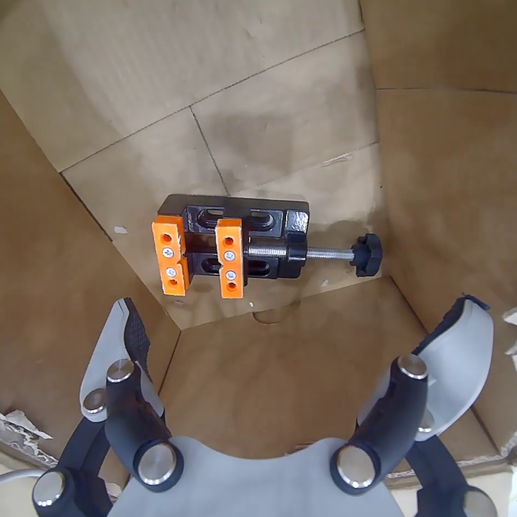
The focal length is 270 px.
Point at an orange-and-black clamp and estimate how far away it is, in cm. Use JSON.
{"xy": [268, 230], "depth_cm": 19.8}
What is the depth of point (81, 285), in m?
0.19
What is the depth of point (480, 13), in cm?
6.2
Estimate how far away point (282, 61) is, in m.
0.15
